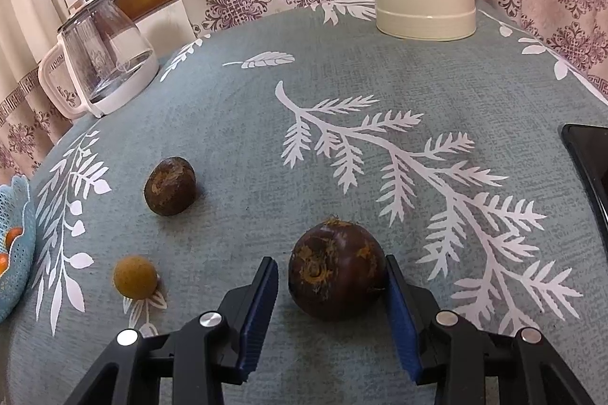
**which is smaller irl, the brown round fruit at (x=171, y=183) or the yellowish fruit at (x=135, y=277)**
The yellowish fruit.

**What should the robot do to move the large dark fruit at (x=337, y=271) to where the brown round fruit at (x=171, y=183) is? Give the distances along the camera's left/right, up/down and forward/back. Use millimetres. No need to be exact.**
Left 105 mm, then up 34 mm, then forward 65 mm.

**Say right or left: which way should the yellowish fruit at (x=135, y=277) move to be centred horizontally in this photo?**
Right.

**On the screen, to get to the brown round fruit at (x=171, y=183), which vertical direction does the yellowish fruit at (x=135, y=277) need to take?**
Up.

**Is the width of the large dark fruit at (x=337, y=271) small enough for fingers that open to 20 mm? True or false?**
False.

